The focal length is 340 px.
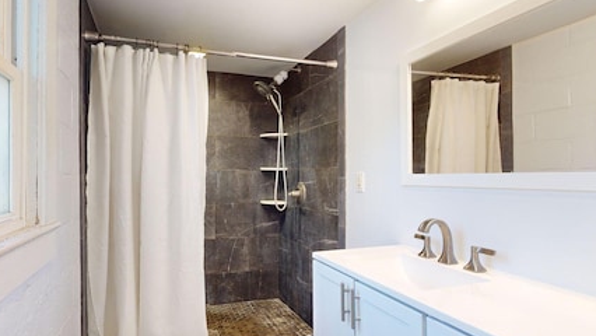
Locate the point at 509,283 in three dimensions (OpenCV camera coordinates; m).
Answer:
(0.68, 0.38, 1.22)

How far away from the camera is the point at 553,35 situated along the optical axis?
1198 millimetres

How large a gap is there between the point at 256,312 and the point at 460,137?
2.10 m

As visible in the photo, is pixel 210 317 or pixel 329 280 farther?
pixel 210 317

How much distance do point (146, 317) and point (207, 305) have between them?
1.11 meters

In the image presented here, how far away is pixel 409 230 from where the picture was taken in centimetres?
170

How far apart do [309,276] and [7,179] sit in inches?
82.3

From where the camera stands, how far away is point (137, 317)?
1819 mm

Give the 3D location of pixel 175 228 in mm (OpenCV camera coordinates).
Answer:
(-734, 362, 1917)

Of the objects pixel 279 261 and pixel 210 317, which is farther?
pixel 279 261

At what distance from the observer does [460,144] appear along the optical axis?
150cm

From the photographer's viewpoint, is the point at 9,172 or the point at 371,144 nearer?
the point at 9,172

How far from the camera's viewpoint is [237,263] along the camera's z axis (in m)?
3.00

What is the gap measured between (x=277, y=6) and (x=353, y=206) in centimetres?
124

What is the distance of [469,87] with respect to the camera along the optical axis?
1.48 meters

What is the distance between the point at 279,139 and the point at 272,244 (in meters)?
0.98

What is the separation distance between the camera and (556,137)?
1.18 meters

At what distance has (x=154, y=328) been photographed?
71.4 inches

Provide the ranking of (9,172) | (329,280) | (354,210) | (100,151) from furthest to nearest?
(354,210)
(100,151)
(329,280)
(9,172)

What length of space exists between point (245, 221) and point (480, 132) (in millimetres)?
2115

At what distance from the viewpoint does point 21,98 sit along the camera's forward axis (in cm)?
96

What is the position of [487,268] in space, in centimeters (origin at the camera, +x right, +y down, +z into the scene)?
(68, 37, 135)

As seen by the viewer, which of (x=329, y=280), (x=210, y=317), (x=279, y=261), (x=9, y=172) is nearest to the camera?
(x=9, y=172)
